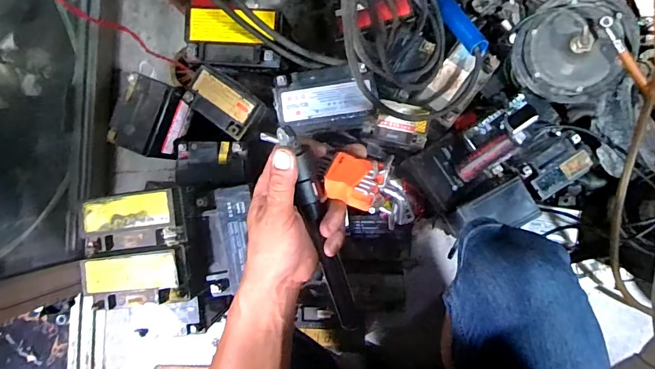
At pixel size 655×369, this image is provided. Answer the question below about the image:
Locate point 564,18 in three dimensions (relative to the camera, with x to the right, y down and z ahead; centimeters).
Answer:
(36.9, -25.8, 62.9)

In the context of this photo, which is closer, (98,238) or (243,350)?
(243,350)

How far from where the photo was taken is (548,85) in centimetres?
67.5

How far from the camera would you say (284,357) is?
40.5cm

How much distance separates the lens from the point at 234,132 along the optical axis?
0.61 meters

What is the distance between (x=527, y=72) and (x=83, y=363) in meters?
1.05

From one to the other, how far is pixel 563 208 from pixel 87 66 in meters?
0.96

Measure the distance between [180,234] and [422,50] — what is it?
481 mm

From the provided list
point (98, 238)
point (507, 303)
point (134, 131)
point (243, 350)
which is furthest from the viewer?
point (134, 131)

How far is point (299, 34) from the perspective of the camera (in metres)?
0.86

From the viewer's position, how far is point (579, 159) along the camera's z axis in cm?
65.0

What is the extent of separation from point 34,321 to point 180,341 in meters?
0.33

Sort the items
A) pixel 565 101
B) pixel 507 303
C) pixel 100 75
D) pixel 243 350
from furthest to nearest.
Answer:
1. pixel 100 75
2. pixel 565 101
3. pixel 507 303
4. pixel 243 350

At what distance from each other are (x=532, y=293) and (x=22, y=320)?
1.01 meters

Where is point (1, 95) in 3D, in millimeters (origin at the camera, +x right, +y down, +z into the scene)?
(-588, -160, 731)

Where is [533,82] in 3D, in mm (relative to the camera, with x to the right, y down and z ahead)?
(348, -172, 685)

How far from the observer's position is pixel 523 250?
0.45 meters

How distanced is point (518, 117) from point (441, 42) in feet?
0.61

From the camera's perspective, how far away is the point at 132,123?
595 millimetres

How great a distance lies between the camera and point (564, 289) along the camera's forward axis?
42.5cm

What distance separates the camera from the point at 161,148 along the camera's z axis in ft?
2.07

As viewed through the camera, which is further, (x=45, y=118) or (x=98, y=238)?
(x=45, y=118)

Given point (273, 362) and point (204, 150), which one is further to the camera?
point (204, 150)
